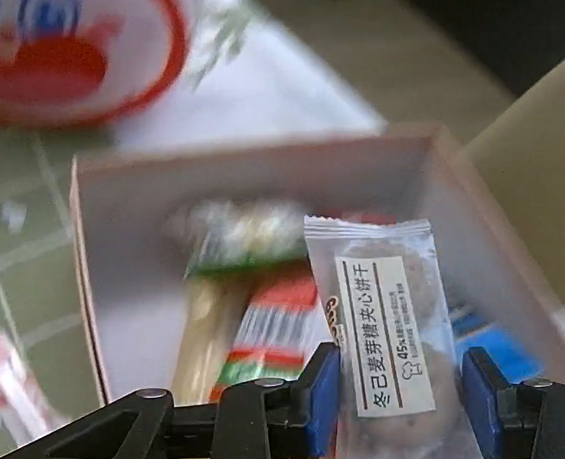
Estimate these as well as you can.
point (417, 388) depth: 13.2 cm
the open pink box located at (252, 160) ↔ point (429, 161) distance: 10.8 cm
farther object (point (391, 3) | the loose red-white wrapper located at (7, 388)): point (391, 3)
